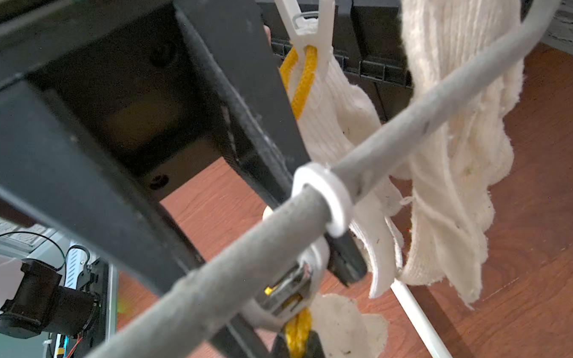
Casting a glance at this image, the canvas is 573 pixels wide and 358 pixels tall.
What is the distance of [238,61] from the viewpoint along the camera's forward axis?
0.241ft

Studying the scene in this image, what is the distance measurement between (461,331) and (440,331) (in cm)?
1.7

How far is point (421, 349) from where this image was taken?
0.808 feet

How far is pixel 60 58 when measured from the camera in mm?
64

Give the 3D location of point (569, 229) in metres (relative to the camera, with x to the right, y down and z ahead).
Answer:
(0.245, 0.041, 0.234)

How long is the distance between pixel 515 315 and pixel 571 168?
141 millimetres

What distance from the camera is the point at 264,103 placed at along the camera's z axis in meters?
0.073

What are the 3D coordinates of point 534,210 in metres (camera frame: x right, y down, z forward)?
(0.230, 0.027, 0.253)

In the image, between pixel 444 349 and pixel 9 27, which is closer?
pixel 9 27

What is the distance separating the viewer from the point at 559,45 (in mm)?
319

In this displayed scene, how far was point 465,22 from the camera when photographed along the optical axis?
3.28 inches

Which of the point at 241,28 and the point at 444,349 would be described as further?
the point at 444,349

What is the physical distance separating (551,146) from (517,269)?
125mm

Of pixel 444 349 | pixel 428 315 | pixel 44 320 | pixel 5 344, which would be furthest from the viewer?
pixel 5 344

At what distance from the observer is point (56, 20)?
0.220 ft

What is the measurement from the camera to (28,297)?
0.429 m

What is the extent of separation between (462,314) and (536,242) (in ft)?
0.292

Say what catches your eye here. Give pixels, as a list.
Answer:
- white clip (287, 288)
